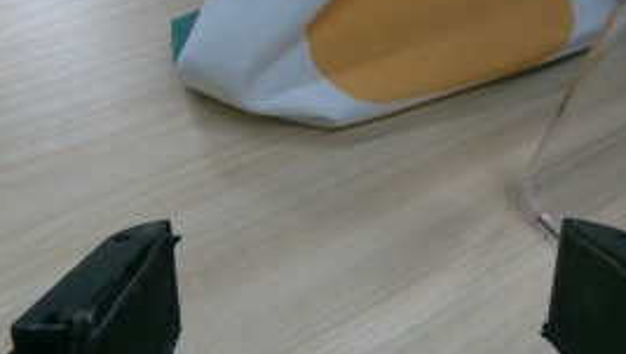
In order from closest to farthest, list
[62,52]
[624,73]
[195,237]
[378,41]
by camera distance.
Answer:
[624,73] → [195,237] → [378,41] → [62,52]

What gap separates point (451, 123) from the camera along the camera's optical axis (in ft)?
0.690

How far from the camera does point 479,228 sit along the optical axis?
176 mm

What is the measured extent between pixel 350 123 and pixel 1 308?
0.129 meters

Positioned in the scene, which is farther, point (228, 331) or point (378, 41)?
point (378, 41)

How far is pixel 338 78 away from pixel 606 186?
0.097 m

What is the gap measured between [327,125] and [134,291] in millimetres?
126

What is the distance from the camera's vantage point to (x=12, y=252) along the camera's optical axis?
0.531 ft

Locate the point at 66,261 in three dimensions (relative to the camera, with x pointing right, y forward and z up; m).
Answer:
(-0.077, 0.160, -0.027)

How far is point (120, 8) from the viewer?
0.254m

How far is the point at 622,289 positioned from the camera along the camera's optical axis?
2.93 inches

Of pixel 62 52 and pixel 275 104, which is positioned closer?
pixel 275 104

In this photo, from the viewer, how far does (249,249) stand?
166 millimetres

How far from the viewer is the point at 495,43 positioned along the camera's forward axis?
0.663 ft

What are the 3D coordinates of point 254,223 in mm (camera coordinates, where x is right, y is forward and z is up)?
(-20, 173, -16)

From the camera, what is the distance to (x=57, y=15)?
24.8 centimetres

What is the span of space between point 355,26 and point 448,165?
0.204ft

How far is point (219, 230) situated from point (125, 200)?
0.116 ft

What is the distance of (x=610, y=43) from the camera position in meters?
0.132

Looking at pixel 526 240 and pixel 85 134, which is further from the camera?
pixel 85 134

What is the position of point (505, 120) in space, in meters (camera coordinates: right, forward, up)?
(0.081, 0.213, 0.023)

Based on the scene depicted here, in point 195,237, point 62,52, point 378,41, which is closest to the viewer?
point 195,237

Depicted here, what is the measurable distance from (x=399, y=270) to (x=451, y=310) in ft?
0.067
